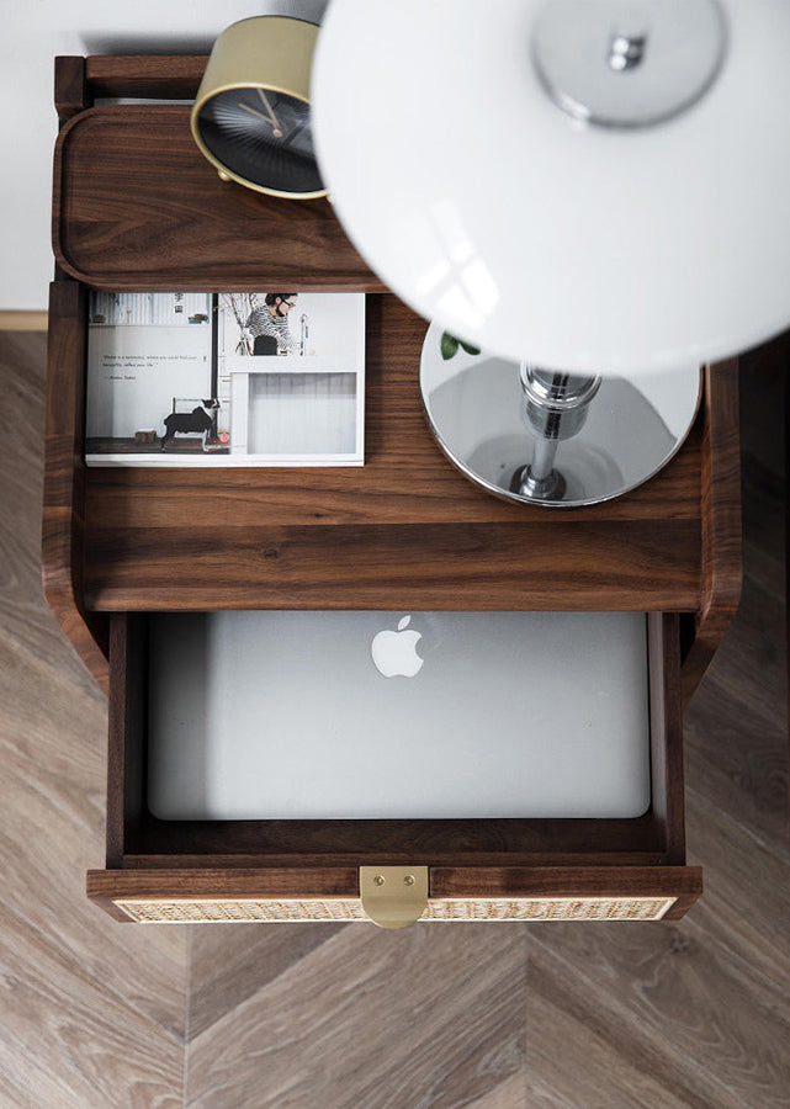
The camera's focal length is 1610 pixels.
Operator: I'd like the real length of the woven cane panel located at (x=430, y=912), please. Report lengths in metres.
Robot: 0.35
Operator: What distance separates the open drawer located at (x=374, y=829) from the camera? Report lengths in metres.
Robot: 1.04
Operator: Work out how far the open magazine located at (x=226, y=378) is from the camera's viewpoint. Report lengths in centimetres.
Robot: 99
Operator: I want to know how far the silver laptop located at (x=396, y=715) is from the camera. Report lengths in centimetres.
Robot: 105
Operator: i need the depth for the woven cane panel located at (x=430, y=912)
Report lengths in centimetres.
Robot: 104
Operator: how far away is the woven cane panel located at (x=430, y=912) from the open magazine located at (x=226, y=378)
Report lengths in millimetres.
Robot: 366
